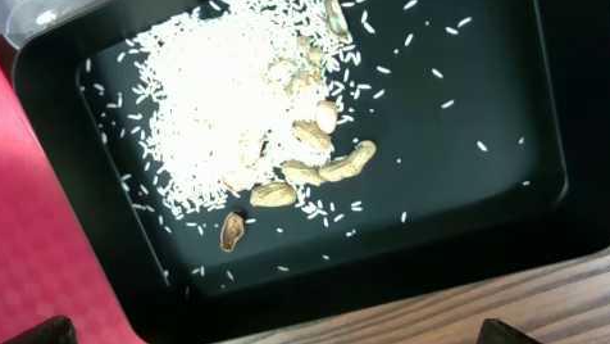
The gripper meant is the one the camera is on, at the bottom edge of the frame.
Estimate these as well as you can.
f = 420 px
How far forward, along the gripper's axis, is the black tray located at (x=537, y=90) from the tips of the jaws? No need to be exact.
The axial distance from the jaws to the black tray located at (x=537, y=90) is 14 centimetres.
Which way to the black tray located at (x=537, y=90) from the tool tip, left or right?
Relative to the end effector, the black tray located at (x=537, y=90) falls on the right.
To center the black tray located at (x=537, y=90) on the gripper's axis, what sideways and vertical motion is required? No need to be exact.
To center the black tray located at (x=537, y=90) on the tool axis, the gripper moves 14 centimetres to the right and 3 centimetres up.
